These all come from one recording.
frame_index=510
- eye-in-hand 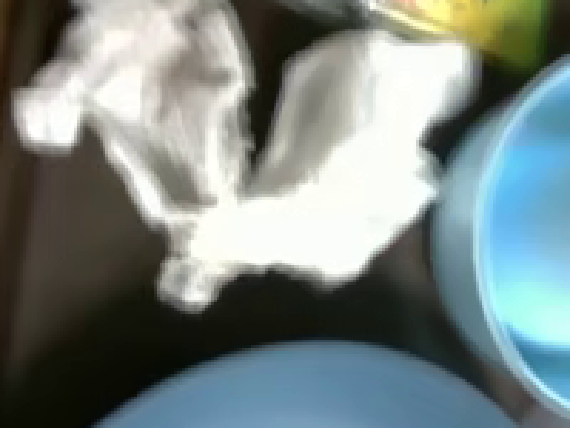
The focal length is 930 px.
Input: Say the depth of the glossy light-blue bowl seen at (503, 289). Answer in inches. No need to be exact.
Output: 12
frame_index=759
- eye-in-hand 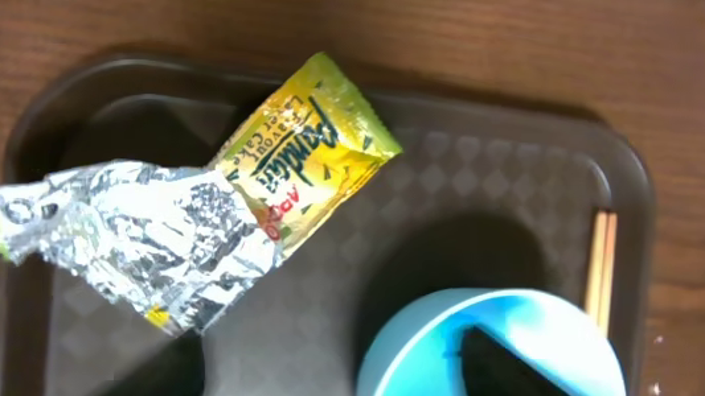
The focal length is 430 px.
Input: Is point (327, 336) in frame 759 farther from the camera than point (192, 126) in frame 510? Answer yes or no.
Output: No.
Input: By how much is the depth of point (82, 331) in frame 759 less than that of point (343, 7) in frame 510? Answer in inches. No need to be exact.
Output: 5
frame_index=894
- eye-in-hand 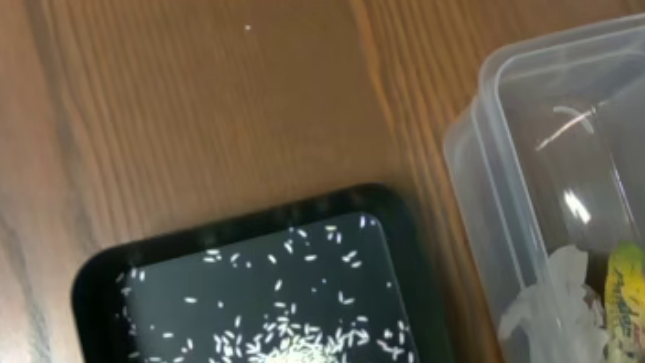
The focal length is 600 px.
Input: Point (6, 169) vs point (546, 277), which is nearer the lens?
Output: point (546, 277)
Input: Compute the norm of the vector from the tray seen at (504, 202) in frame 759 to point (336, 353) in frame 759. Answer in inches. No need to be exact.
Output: 5
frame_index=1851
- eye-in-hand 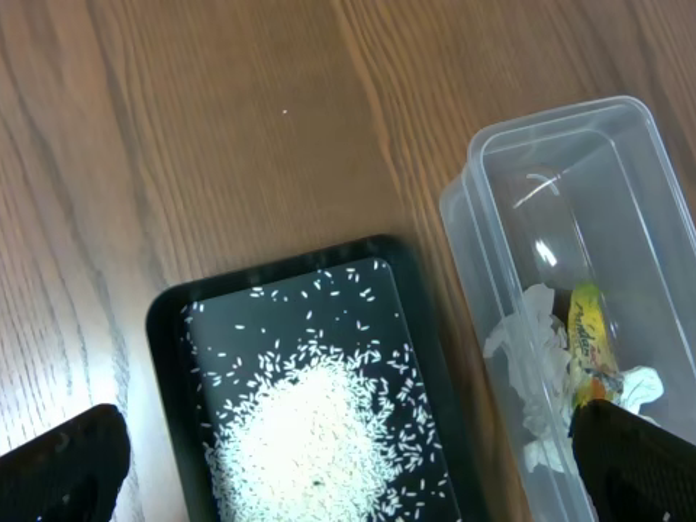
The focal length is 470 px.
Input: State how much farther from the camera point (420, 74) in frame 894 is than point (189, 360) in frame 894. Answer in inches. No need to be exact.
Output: 2
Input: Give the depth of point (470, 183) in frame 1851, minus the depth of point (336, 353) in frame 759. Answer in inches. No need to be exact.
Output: 4
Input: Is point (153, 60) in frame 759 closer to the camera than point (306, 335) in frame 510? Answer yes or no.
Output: Yes.
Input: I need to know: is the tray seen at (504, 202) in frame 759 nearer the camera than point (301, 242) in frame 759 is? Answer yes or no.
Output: No.
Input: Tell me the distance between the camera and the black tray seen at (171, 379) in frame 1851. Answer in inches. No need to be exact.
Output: 13
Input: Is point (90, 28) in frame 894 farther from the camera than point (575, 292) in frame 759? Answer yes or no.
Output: Yes.
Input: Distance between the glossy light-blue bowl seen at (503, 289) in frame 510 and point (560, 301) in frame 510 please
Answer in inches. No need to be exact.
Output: 1
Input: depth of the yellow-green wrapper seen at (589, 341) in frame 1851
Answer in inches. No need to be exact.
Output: 14
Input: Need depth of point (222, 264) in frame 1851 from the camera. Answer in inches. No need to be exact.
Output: 14
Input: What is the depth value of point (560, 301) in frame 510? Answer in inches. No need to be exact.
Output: 11
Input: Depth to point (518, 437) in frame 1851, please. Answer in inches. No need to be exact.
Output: 14
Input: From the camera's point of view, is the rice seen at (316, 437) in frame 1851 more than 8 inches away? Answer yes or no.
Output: Yes.
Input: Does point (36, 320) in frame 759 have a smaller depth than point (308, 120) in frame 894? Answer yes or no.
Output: Yes.
